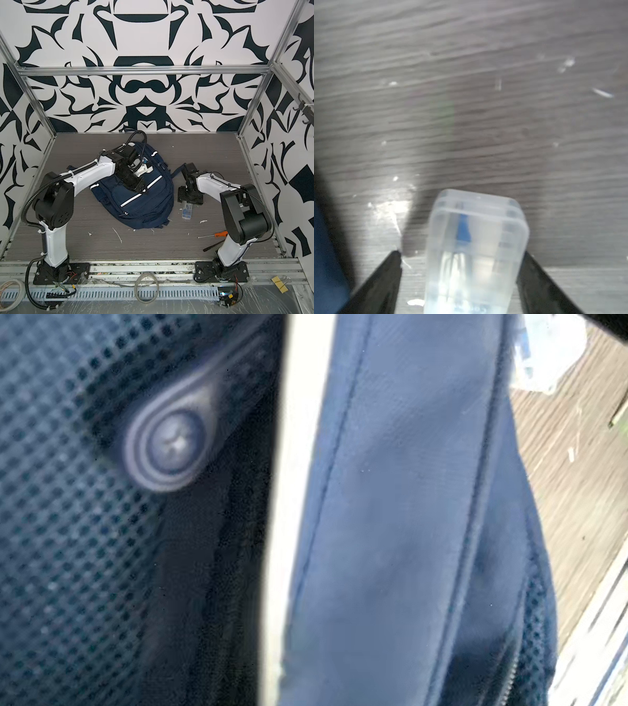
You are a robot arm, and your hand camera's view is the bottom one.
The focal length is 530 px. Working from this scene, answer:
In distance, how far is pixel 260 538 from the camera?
8.8 cm

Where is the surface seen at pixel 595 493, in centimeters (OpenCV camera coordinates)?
(16.4, -1.1, 32.4)

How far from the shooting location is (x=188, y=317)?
0.065 m

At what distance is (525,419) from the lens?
10.41 inches

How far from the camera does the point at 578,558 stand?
0.328 m

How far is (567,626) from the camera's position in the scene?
0.338 m

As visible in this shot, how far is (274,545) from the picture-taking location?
0.085 m

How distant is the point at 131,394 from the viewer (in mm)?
66

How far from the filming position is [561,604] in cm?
32.8

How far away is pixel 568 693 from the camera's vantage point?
357mm

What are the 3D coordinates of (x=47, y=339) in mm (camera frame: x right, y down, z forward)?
(-30, -18, 56)

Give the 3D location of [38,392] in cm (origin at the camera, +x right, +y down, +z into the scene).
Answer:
(-3.2, -1.3, 5.9)
